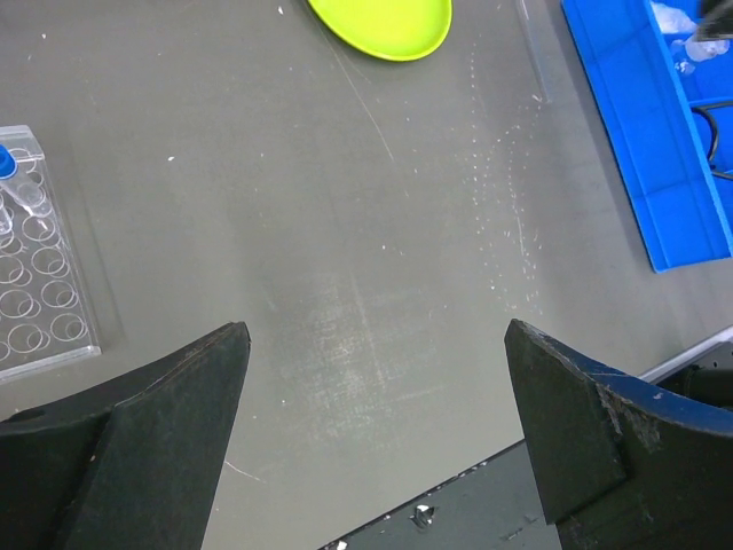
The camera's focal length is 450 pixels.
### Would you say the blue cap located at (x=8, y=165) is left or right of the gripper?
left

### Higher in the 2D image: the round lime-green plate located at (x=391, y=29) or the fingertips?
the round lime-green plate located at (x=391, y=29)

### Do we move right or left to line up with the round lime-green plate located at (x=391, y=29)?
right

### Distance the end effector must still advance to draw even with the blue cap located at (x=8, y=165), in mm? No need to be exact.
83

